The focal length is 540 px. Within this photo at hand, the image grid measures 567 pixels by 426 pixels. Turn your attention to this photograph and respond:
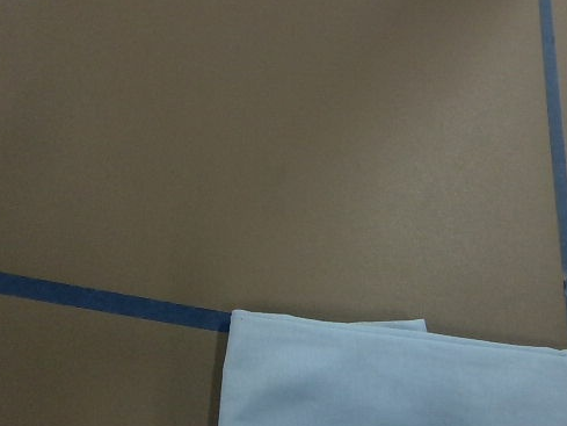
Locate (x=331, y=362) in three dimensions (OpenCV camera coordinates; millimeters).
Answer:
(23, 73, 261)

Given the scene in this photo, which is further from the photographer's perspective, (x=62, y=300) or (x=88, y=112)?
(x=88, y=112)

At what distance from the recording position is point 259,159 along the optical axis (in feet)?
0.998

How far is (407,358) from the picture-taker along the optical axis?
0.268 metres

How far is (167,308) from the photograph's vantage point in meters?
0.260

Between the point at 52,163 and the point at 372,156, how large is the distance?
17.5 centimetres

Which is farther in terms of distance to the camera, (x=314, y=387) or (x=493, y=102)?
(x=493, y=102)

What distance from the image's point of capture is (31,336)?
0.247 metres

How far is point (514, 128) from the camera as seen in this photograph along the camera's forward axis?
343 mm

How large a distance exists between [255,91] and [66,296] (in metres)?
0.156

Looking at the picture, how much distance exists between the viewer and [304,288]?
27.6 cm

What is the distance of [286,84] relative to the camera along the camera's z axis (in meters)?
0.329

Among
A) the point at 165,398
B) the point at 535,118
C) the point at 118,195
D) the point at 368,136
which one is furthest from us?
the point at 535,118

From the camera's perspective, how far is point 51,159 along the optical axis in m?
0.285

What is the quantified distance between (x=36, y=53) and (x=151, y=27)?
67 mm

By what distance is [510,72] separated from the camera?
14.27 inches

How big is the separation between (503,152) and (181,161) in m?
0.197

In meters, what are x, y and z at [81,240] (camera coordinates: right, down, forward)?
(-0.100, 0.014, 0.269)

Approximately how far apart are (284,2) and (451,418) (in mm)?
269

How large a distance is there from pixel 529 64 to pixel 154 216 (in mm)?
271

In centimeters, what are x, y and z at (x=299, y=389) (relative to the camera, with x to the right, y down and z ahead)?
(0.8, 8.4, 25.4)

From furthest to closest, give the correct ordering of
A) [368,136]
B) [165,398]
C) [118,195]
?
[368,136] → [118,195] → [165,398]

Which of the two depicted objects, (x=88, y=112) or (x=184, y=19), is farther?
(x=184, y=19)
